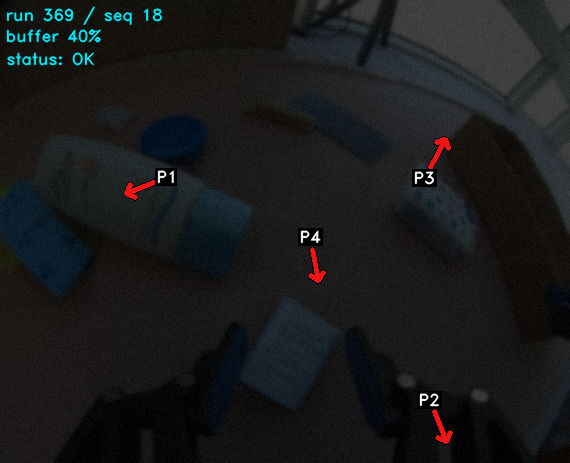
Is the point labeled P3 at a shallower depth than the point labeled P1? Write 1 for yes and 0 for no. 0
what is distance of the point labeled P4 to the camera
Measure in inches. about 6.1 inches
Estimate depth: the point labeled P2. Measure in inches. about 4.6 inches
